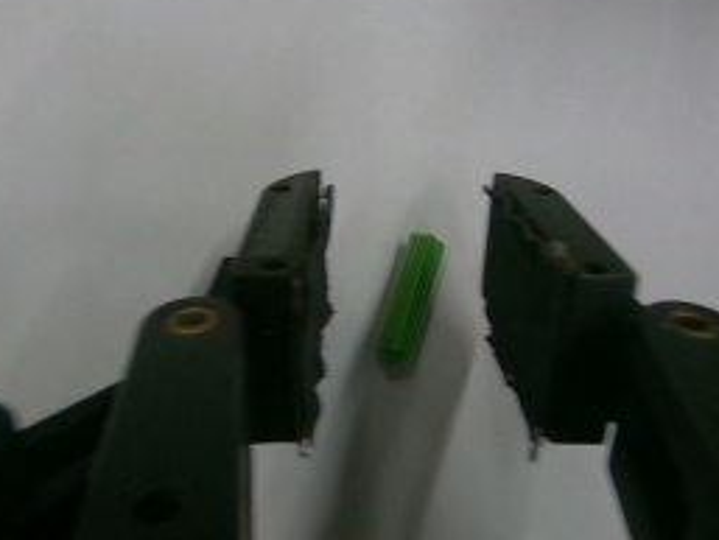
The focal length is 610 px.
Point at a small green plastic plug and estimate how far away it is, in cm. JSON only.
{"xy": [409, 297], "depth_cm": 11.2}
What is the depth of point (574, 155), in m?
0.135
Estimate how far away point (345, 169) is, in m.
0.127
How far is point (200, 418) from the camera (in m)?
0.055
